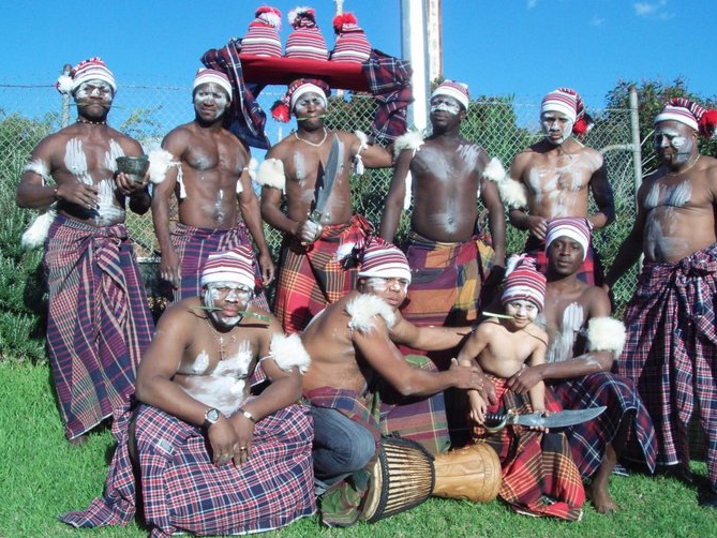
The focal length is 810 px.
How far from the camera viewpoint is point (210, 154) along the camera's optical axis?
517cm

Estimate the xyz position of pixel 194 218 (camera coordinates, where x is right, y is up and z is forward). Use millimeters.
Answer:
(-1044, 324, 5158)

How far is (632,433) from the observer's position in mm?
4346

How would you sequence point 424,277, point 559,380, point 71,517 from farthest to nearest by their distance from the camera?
point 424,277 > point 559,380 > point 71,517

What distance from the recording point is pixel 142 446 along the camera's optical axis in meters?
3.53

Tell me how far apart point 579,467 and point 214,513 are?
188 centimetres

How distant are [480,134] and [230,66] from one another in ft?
9.04

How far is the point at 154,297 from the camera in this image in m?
6.91

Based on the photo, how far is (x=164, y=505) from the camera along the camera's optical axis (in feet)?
11.3

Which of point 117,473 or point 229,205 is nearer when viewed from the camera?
point 117,473

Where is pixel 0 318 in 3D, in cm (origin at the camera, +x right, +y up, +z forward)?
(-283, -39, 638)

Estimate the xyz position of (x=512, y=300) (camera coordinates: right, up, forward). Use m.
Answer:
(0.80, -0.16, 4.21)

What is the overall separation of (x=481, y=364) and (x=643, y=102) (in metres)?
8.01

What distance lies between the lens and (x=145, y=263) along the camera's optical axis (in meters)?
6.87

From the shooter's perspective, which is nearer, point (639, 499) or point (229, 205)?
point (639, 499)

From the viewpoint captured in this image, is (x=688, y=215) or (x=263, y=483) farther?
(x=688, y=215)

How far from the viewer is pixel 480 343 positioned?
4.23 metres

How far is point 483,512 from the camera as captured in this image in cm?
393

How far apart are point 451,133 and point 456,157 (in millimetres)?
176

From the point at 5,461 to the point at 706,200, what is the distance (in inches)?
160

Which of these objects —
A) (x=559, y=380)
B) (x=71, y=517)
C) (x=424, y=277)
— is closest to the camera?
(x=71, y=517)

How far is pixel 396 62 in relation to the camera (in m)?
6.39

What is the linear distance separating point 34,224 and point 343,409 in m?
2.52
